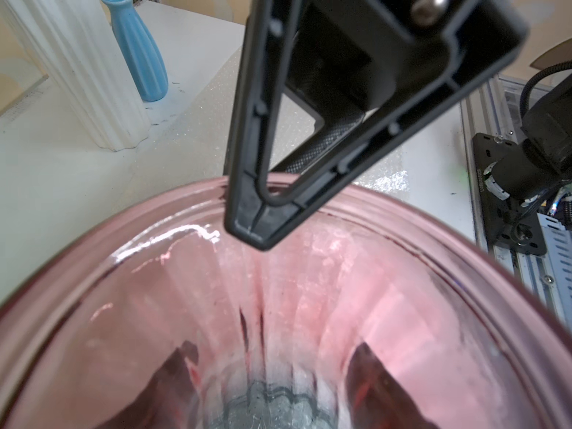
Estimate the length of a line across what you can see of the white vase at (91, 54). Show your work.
Actual size ≈ 7.7 cm
Opposite edges: (54, 80), (115, 39)
Size in the image = √((115 - 54)² + (80 - 39)²) = 73 px
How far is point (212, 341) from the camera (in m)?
0.094
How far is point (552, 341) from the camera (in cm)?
5.7
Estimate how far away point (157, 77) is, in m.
0.370
